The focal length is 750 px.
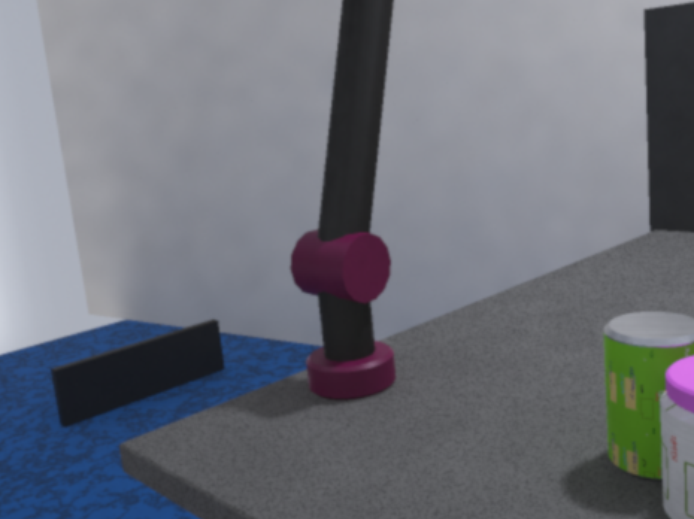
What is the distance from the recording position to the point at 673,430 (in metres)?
0.464

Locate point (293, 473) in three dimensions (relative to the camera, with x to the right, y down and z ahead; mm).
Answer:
(-43, 173, 623)

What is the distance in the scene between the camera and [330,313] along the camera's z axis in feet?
2.496

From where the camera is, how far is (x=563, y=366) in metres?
0.780

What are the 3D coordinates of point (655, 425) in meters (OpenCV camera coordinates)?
(0.222, 0.119, 0.527)

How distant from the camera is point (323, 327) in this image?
775 mm

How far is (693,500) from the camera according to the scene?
458 mm

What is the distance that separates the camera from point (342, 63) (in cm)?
75.3

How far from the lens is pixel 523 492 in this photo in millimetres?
549

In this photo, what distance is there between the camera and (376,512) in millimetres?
550

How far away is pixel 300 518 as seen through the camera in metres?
0.555
